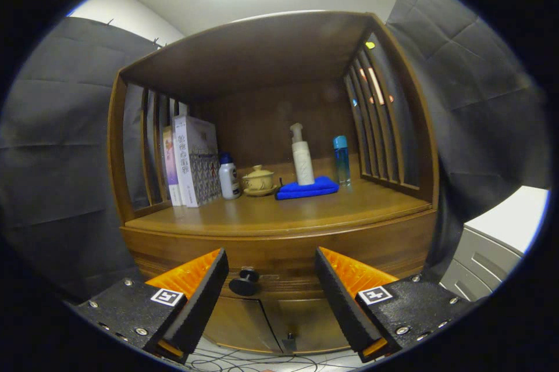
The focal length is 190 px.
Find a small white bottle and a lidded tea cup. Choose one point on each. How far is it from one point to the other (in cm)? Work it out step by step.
Small white bottle: pixel (229, 177), depth: about 47.2 cm
Lidded tea cup: pixel (258, 180), depth: about 46.6 cm
Gap across the image: about 7.4 cm
Depth gap = 47.2 - 46.6 = 0.6 cm
Distance = sqrt(gap across the image^2 + depth gap^2) = sqrt(7.4^2 + 0.6^2) = 7.4 cm
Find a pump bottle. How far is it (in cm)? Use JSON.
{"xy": [302, 157], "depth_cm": 48.7}
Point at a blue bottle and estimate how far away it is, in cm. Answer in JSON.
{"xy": [341, 160], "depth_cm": 46.2}
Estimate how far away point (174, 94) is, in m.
0.480
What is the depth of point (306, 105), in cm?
55.1
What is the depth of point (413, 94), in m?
0.182
